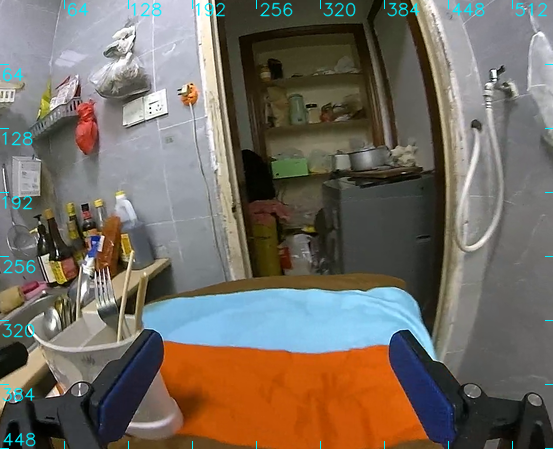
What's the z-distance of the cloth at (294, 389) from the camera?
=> About 0.266 m.
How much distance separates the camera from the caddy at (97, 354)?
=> It's about 0.175 m away.
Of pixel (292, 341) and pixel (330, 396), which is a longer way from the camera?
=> I'd go with pixel (292, 341).
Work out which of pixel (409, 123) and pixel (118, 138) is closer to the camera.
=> Pixel (118, 138) is in front.
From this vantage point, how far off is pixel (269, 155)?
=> The camera is 2.057 m from pixel (269, 155).
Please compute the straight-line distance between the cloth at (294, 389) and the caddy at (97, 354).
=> ~0.215 m
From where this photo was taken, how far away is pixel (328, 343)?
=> The depth is 0.339 m.
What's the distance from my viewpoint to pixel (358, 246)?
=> 1.128 m or so.
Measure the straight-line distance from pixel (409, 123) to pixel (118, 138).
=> 1.464 m
